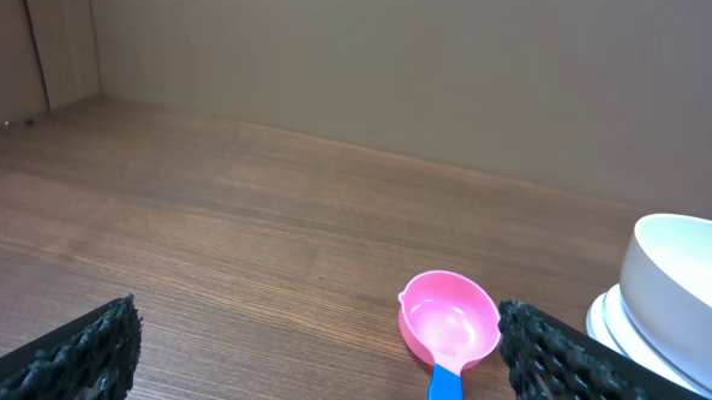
[request] What's the distance to the handle from the camera position in centimetres? Reply in plain English.
[reply] Somewhere near 24.8cm.
[request] pointing at the handle: required horizontal and vertical move
(Unit: centimetres) Reply in plain English.
[reply] Roughly 7.6cm to the right and 15.0cm down.
[request] Moving forward 26cm along where it's aimed, does the hand stay short of the pink scoop? Return a boolean.
[reply] false
[request] Give me the fingertip distance to the bowl seen at (665,279). (Unit: centimetres) Reply in plain English.
[reply] The bowl seen at (665,279) is 27.6cm away.
[request] Looking at the image, is the pink scoop situated on the gripper's left or right? Reply in plain English.
[reply] From what I can see, right.
